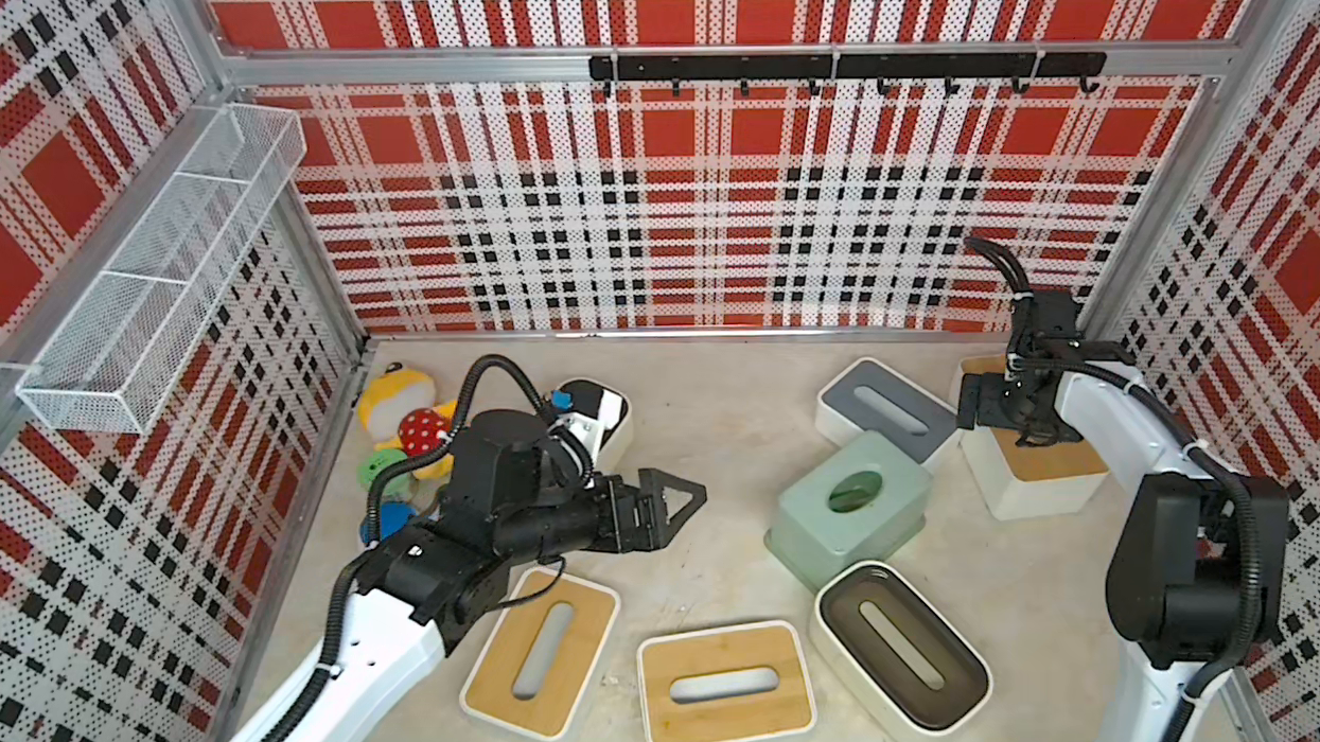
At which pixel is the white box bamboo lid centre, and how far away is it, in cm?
(746, 682), 87.3 cm
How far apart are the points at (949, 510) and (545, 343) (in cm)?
68.6
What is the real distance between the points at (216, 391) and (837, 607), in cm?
77.7
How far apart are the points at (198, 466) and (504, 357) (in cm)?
50.6
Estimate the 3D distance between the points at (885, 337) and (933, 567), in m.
0.447
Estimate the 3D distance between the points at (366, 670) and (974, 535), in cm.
77.8
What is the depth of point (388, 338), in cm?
128.1
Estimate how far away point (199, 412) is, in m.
0.901
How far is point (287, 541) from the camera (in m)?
1.068
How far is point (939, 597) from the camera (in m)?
0.952
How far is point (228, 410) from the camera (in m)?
0.955
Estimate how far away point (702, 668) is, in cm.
84.3
